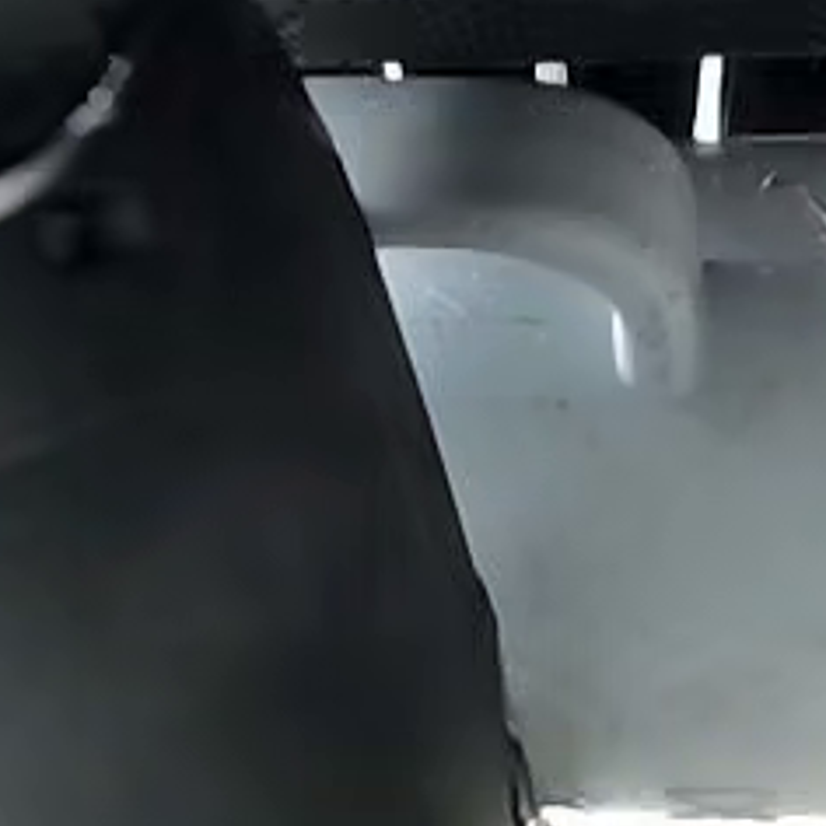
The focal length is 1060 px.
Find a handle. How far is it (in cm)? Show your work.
Location: (547, 211)
Edge pixels: (387, 116), (700, 286)
Apparent span = √((700 − 387)² + (286 − 116)²) = 356 px
Real span ≈ 3.1 cm
Depth = focal length × real span / apparent span = 1060 × 3.1 / 356 = 9.2 cm
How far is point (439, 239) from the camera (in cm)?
8.5
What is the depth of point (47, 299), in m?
0.050
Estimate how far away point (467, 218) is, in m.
0.087
